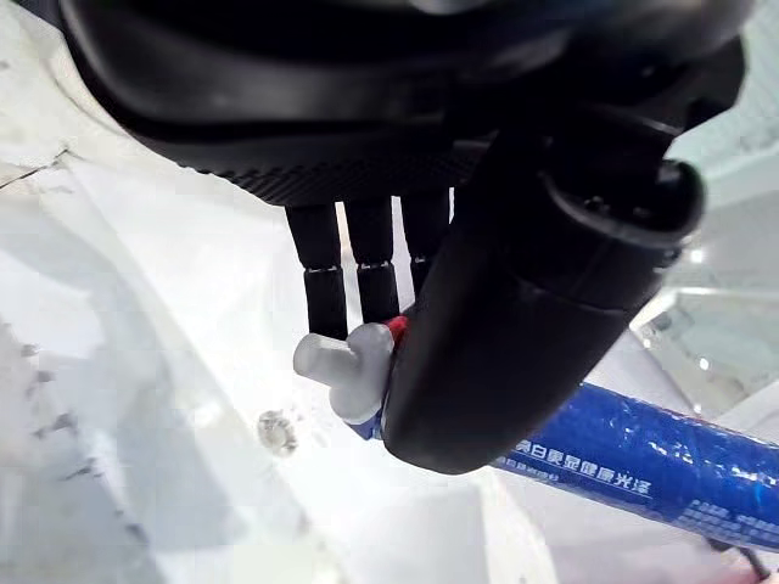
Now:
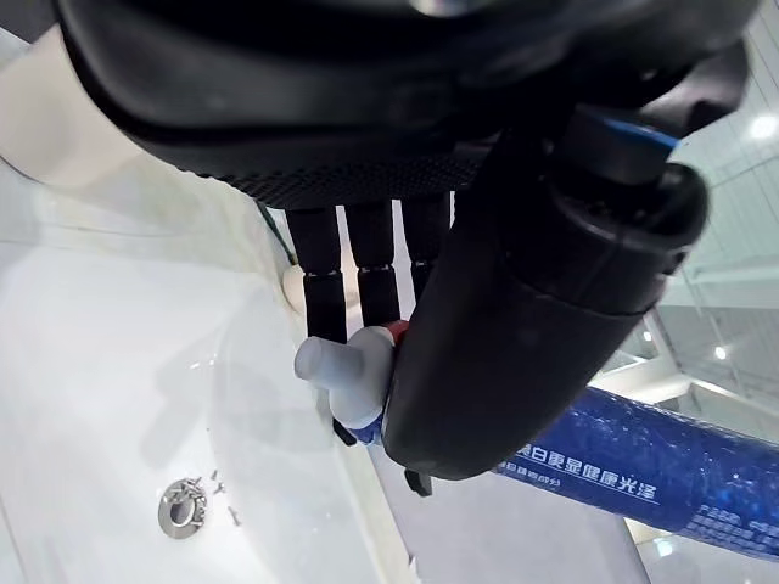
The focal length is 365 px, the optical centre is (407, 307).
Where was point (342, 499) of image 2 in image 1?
hidden
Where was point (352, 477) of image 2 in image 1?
hidden
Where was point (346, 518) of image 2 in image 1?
hidden
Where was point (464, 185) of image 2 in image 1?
on the gripper
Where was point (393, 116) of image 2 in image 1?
on the gripper
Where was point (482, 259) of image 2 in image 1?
on the gripper
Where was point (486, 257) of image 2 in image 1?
on the gripper
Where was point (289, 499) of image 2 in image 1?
hidden
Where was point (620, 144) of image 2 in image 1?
on the gripper
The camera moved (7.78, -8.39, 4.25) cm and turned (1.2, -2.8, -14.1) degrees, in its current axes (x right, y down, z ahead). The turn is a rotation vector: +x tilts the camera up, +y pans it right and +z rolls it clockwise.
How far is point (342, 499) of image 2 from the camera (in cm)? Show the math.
Same point in image 1: hidden, so can't triangulate
Depth ≈ 46.1 cm
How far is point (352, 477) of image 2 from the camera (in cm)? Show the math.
Same point in image 1: hidden, so can't triangulate
Depth ≈ 49.5 cm
